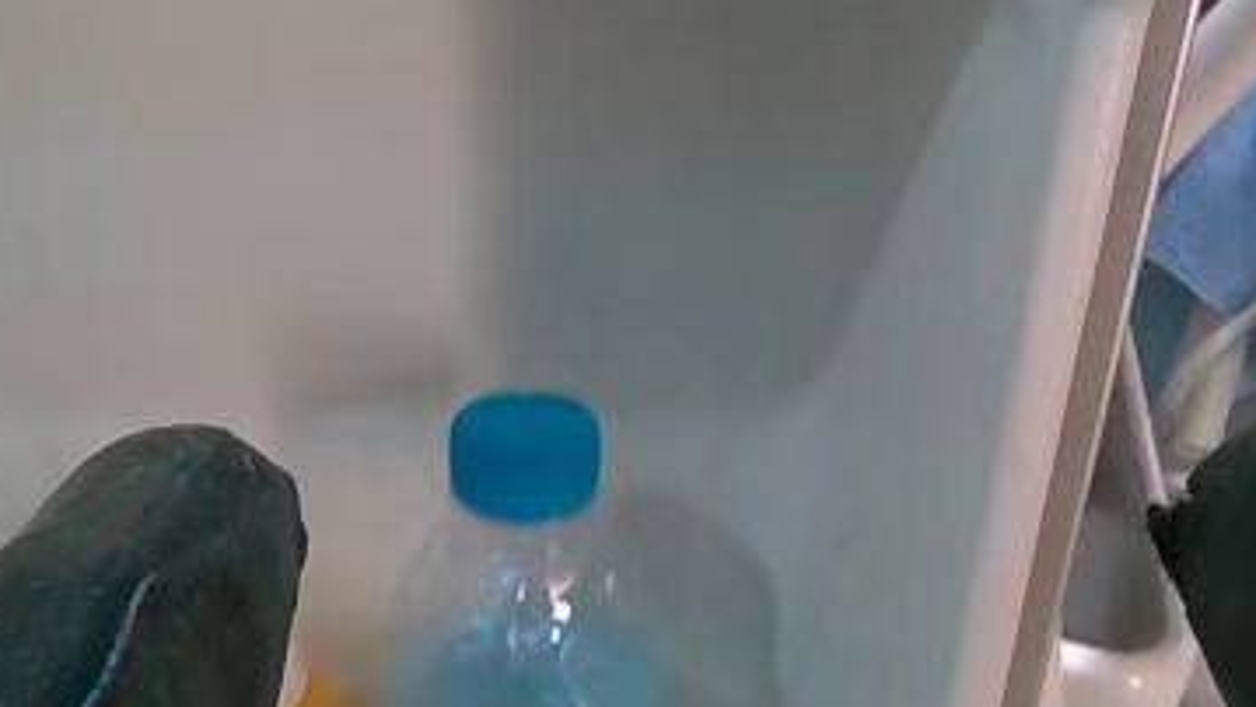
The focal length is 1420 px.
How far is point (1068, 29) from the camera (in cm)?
19.7
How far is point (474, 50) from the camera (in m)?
0.256
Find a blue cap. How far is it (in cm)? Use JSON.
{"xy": [519, 446], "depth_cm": 26.5}
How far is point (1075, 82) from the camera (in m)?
0.198
